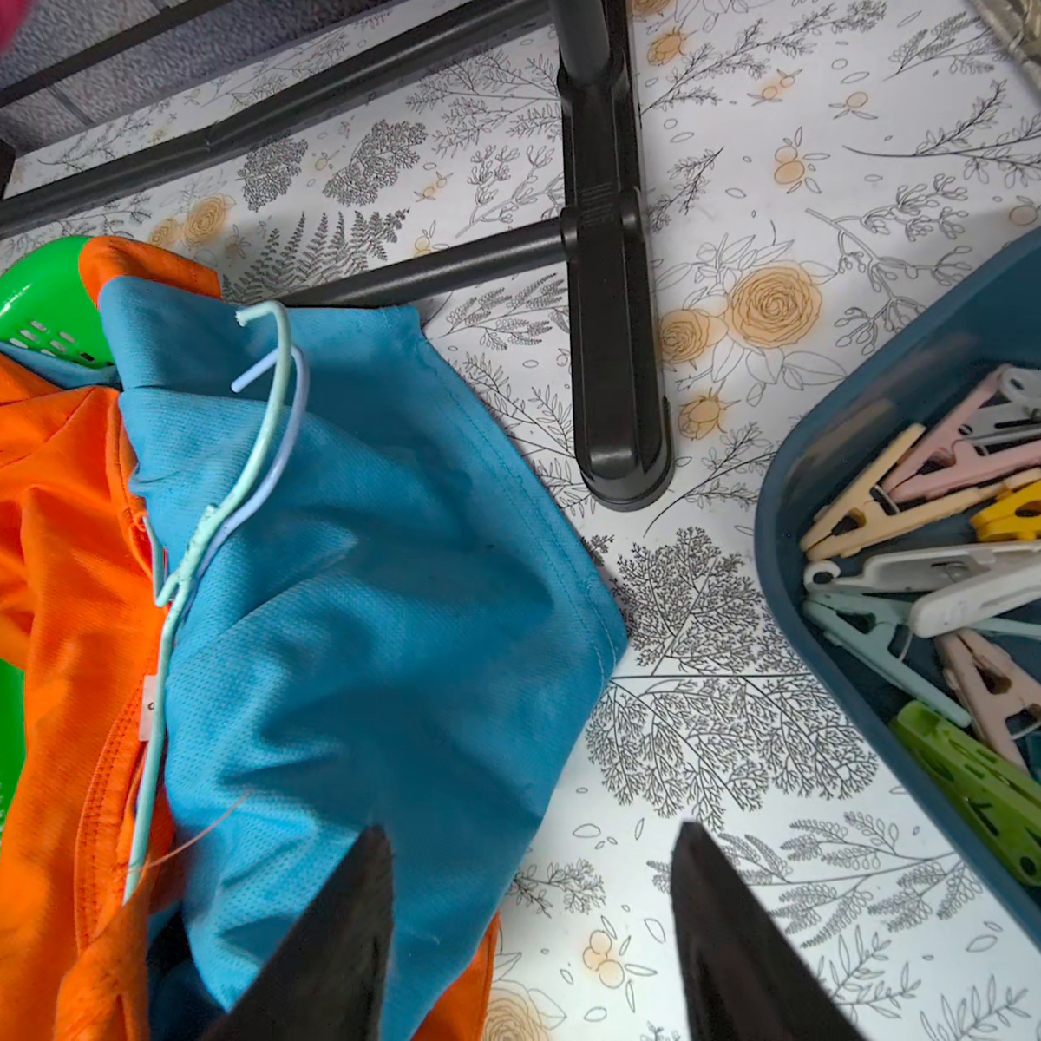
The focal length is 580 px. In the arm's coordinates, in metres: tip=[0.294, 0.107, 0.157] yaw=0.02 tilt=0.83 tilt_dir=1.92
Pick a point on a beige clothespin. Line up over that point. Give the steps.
Beige clothespin: pixel (878, 526)
Where the gripper would land: (657, 781)
Gap right in the image ≈ 0.086 m
Gap up in the image ≈ 0.084 m
Image right, in the arm's axes = (cos(yaw), sin(yaw)) = (cos(0.02), sin(0.02)) = (1.000, 0.020)
Image up, in the arm's axes = (-sin(yaw), cos(yaw)) = (-0.020, 1.000)
Move = gap right × image right + gap up × image up = 0.086 × (1.000, 0.020) + 0.084 × (-0.020, 1.000) = (0.084, 0.086) m
Target = tip + move = (0.294, 0.107) + (0.084, 0.086) = (0.378, 0.193) m
Length of the move = √(0.084² + 0.086²) = 0.120 m
Lined up to begin with (within 0.02 m)? 0.120 ≥ 0.02, so no
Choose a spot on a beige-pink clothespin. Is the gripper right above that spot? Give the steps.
Beige-pink clothespin: pixel (994, 688)
Where the gripper would land: (657, 781)
Gap right in the image ≈ 0.116 m
Gap up in the image ≈ 0.032 m
Image right, in the arm's axes = (cos(yaw), sin(yaw)) = (cos(0.02), sin(0.02)) = (1.000, 0.020)
Image up, in the arm's axes = (-sin(yaw), cos(yaw)) = (-0.020, 1.000)
Move = gap right × image right + gap up × image up = 0.116 × (1.000, 0.020) + 0.032 × (-0.020, 1.000) = (0.115, 0.034) m
Target = tip + move = (0.294, 0.107) + (0.115, 0.034) = (0.409, 0.141) m
Length of the move = √(0.115² + 0.034²) = 0.120 m
Lined up (within 0.02 m)? 0.120 ≥ 0.02, so no
